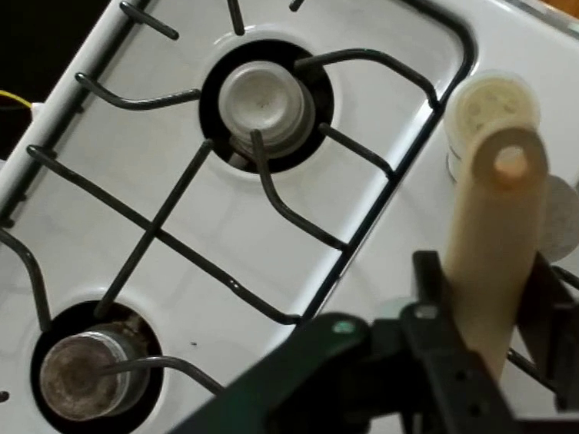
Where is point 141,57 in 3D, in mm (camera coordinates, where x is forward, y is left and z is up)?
(437, 106, 117)

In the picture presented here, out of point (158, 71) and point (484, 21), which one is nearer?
point (484, 21)

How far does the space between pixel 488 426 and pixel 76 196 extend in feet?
1.319

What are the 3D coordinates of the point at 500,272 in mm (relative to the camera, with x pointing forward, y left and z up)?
(138, -54, -14)

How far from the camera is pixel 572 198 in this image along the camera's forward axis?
10.05 inches

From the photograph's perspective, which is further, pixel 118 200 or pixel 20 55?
pixel 20 55

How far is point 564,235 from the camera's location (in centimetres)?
25.5

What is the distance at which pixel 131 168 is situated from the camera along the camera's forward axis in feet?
1.413

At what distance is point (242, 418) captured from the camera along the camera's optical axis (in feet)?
0.308

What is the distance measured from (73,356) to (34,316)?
0.164 ft

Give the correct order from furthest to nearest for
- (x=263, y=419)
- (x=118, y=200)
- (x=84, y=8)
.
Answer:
(x=84, y=8), (x=118, y=200), (x=263, y=419)

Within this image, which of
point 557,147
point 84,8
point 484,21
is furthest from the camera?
point 84,8

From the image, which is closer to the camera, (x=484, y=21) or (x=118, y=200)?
(x=484, y=21)

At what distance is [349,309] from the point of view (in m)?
0.367

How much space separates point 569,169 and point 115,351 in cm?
33.1

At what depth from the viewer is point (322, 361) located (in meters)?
0.108

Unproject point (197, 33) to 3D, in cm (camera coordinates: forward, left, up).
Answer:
(43.2, 6.5, 13.5)

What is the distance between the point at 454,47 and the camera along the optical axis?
0.378 m

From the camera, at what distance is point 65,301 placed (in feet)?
1.426

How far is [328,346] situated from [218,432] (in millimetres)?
29

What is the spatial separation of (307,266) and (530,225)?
0.264 m

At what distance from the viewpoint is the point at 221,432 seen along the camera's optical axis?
9.1 centimetres

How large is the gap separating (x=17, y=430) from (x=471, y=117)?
1.254 feet
